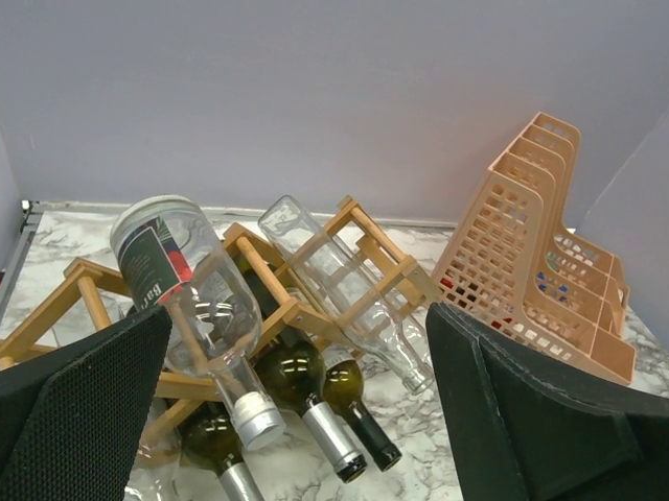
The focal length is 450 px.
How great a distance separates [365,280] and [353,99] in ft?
1.354

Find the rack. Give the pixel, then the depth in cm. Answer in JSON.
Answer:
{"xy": [93, 285], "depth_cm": 37.7}

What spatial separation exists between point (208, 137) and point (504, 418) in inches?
29.30

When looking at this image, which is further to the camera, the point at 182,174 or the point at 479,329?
the point at 182,174

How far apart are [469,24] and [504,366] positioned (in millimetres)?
751

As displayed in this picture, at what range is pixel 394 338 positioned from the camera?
423 millimetres

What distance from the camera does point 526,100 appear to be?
0.838 m

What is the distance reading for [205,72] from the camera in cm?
68.3

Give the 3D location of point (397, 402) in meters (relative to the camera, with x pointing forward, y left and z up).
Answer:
(0.636, -0.088, -0.214)

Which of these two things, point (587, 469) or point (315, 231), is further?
point (315, 231)

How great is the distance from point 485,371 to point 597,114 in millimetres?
972

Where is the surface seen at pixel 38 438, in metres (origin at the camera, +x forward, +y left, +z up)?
(0.077, 0.052, -0.033)

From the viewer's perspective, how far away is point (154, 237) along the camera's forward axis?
37.4 centimetres

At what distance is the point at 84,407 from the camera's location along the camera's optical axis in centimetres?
9.2

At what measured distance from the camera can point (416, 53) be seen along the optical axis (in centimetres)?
73.2

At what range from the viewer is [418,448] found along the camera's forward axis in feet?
1.941

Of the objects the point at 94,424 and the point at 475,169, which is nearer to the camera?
the point at 94,424

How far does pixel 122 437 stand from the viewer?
0.363ft
